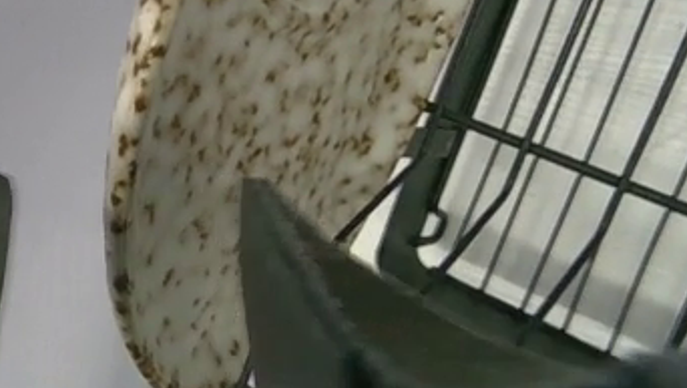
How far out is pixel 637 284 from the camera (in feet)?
1.302

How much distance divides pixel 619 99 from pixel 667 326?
0.306 feet

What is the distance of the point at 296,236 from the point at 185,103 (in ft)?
0.175

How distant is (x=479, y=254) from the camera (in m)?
0.423

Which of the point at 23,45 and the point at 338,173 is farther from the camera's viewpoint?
the point at 23,45

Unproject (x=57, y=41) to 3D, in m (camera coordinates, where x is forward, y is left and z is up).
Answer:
(0.372, 0.128, 0.068)

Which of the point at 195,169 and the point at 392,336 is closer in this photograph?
the point at 392,336

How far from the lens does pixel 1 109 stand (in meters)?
0.352

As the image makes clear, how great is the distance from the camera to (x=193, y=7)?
14.6cm

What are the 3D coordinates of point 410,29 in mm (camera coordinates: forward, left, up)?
(219, -16, 41)

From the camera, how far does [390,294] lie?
9.6cm

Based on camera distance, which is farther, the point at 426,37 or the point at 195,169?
the point at 426,37

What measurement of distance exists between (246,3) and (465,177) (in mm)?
269

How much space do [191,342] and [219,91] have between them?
0.181 ft

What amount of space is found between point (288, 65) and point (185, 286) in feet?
0.161

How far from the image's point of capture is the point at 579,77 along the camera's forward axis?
0.397m

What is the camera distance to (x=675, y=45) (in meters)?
0.382

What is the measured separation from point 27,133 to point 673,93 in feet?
0.892

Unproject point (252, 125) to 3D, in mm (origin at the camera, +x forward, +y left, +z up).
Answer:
(176, 19, 14)

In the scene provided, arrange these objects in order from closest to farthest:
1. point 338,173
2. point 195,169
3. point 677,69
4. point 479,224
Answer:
point 195,169 → point 338,173 → point 677,69 → point 479,224

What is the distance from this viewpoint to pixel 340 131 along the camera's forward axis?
0.685 feet

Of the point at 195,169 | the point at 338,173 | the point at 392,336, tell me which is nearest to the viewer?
the point at 392,336

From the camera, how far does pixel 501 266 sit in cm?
41.9
